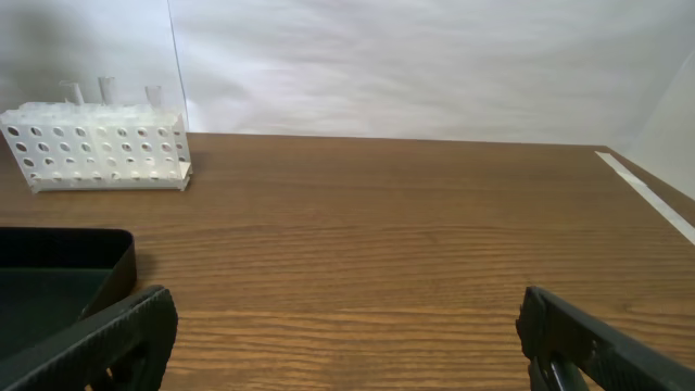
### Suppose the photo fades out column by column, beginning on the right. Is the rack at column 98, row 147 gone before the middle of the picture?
No

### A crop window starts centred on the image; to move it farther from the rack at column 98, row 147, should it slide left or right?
Right

